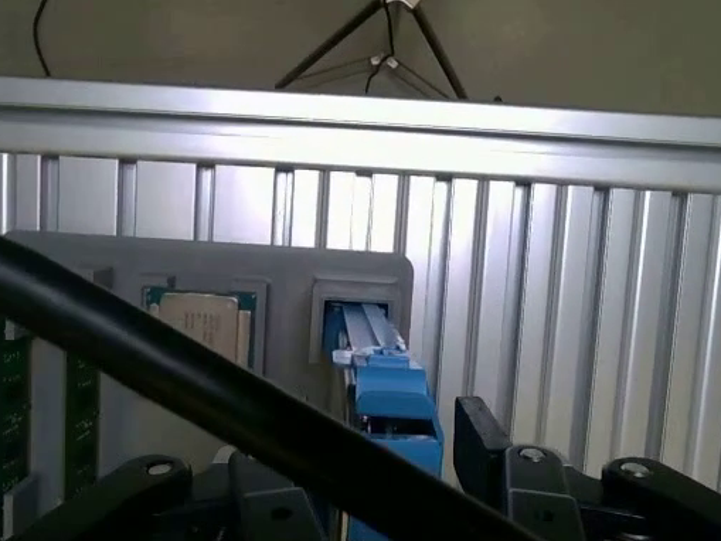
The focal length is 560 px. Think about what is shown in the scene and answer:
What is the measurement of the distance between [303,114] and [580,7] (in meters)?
1.040

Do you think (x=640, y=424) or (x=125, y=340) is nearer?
(x=125, y=340)

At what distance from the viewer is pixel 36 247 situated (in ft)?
0.856

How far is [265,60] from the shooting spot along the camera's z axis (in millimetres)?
1056

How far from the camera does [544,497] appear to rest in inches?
3.59

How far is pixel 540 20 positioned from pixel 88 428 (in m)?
1.114

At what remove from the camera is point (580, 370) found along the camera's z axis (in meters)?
0.290

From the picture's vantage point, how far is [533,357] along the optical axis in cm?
28.9

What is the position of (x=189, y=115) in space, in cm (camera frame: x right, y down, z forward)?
(-8.5, -7.7, 27.4)

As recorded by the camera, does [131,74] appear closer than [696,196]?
No

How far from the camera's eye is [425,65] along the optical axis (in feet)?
3.314

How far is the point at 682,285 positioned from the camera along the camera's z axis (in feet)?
0.952

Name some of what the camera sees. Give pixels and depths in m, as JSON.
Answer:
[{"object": "blue carrier", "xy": [394, 409], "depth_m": 0.117}]

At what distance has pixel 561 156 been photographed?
0.283 meters

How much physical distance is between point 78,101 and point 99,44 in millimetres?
926

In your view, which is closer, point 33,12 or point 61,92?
point 61,92

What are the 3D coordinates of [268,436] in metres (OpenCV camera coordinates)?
(-0.010, 0.019, 0.062)

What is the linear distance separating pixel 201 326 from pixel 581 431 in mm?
201
